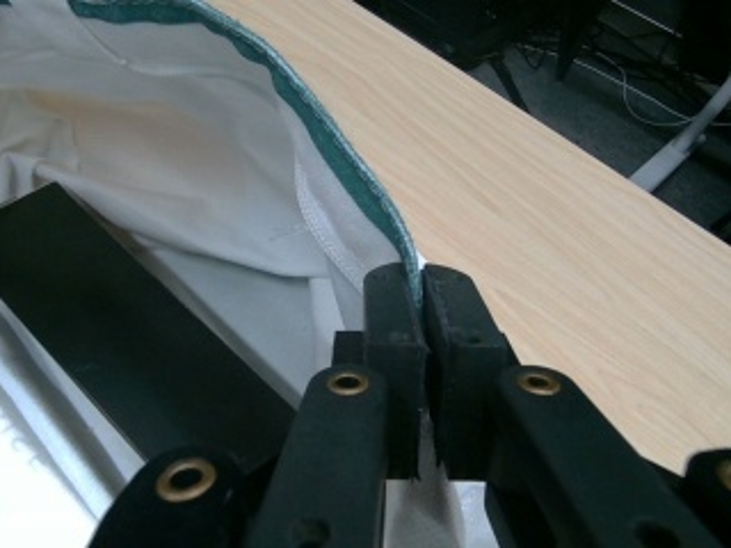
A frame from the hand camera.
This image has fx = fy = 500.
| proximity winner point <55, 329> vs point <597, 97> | point <55, 329> |
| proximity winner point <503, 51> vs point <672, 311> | point <672, 311> |
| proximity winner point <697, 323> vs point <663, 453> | point <663, 453> |
